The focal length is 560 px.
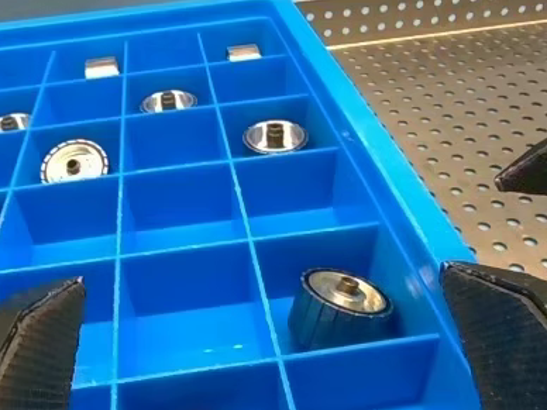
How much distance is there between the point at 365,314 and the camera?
0.208m

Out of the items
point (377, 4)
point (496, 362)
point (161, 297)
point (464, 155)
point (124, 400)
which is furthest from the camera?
point (377, 4)

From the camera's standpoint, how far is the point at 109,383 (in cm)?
17.5

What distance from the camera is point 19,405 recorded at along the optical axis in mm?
68

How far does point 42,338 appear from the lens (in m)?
0.078

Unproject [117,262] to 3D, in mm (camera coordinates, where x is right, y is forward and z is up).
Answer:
(-62, 219, -23)

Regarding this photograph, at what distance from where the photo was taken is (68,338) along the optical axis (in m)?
0.090

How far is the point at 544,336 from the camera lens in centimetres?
7.6

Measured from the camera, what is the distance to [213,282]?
0.784ft

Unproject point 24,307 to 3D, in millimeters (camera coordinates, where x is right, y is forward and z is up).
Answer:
(-36, 78, -15)

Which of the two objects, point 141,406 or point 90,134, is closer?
point 141,406

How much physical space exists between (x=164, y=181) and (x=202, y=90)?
0.388 ft

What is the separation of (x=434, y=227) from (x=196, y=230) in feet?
0.417

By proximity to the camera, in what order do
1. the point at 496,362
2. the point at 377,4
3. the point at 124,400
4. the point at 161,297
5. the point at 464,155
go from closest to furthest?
1. the point at 496,362
2. the point at 124,400
3. the point at 161,297
4. the point at 464,155
5. the point at 377,4

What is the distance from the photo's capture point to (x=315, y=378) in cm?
19.2

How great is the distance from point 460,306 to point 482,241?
23.1 centimetres

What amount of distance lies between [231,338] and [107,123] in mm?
148

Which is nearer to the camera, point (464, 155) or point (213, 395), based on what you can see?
point (213, 395)

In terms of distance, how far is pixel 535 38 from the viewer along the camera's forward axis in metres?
0.537

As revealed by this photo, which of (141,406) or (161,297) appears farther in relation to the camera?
(161,297)

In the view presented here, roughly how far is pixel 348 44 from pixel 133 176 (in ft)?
1.104

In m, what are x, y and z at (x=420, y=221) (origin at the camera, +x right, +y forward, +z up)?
(0.052, 0.207, -0.006)
